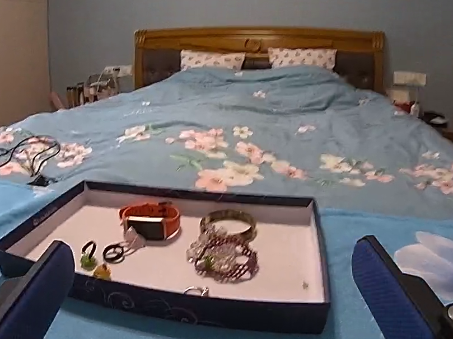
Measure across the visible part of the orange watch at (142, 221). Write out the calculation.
Physical span ≈ 6.3 cm
Endpoints: (121, 221), (180, 221)
Apparent span = 180 - 121 = 59 px
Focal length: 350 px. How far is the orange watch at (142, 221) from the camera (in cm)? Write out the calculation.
Depth = focal length · physical span / apparent span = 350 · 6.3 / 59 = 37.4 cm
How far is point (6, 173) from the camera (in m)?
0.804
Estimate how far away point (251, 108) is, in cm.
144.1
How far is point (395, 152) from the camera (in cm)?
94.6
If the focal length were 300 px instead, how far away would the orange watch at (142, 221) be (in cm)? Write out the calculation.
Depth = focal length · physical span / apparent span = 300 · 6.3 / 59 = 32.0 cm
